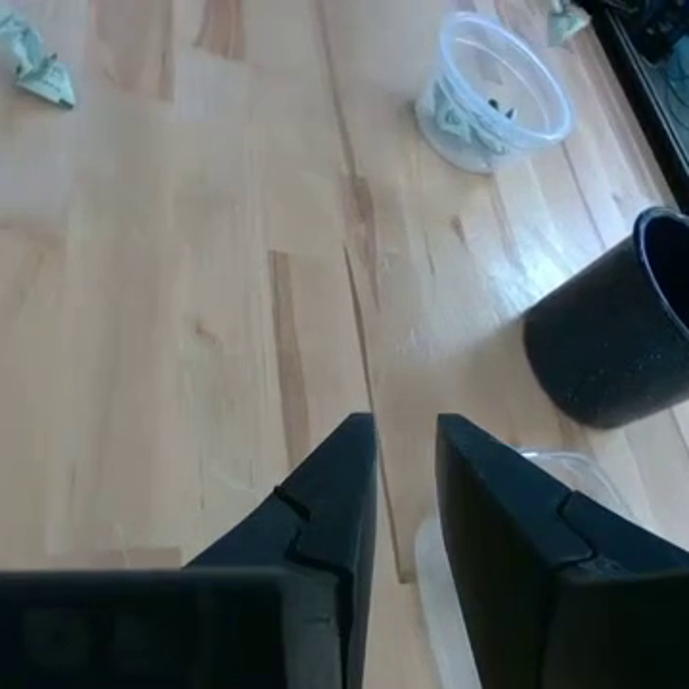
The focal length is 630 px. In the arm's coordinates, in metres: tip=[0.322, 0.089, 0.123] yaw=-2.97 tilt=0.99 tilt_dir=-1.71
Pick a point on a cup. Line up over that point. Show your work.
Cup: at (653, 328)
Spot straight below the gripper: (219, 588)
Offset right in the image ≈ 0.173 m
Offset up in the image ≈ 0.118 m
Image right, in the arm's axes = (cos(yaw), sin(yaw)) = (cos(-2.97), sin(-2.97)) = (-0.985, -0.171)
Image up, in the arm's axes = (-sin(yaw), cos(yaw)) = (0.171, -0.985)
Move = offset right × image right + offset up × image up = 0.173 × (-0.985, -0.171) + 0.118 × (0.171, -0.985) = (-0.150, -0.146) m
New position = tip + move = (0.322, 0.089) + (-0.150, -0.146) = (0.172, -0.057) m
Distance to move = √((-0.150)² + (-0.146)²) = 0.209 m
Already lined up (within 0.02 m)? 0.209 ≥ 0.02, so no
